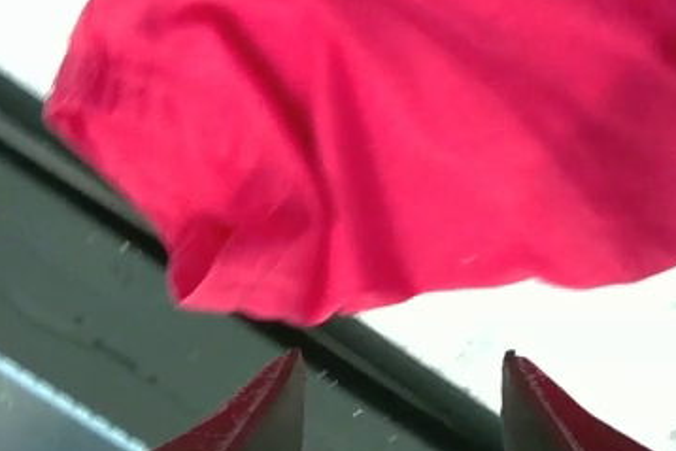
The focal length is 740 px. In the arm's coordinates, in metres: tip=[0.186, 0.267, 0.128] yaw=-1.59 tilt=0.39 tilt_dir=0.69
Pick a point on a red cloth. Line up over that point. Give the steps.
Red cloth: at (395, 57)
Spot straight below the gripper: (489, 152)
Offset right in the picture ≈ -0.031 m
Offset up in the picture ≈ 0.028 m
Picture right, in the arm's axes = (cos(yaw), sin(yaw)) = (cos(-1.59), sin(-1.59)) = (-0.019, -1.000)
Picture up, in the arm's axes = (-sin(yaw), cos(yaw)) = (1.000, -0.019)
Move = offset right * picture right + offset up * picture up = -0.031 * (-0.019, -1.000) + 0.028 * (1.000, -0.019) = (0.029, 0.030) m
Goal = tip + move = (0.186, 0.267) + (0.029, 0.030) = (0.215, 0.297) m
Distance to move = sqrt(0.029^2 + 0.030^2) = 0.042 m
Already lined up (within 0.02 m)? 0.042 >= 0.02, so no
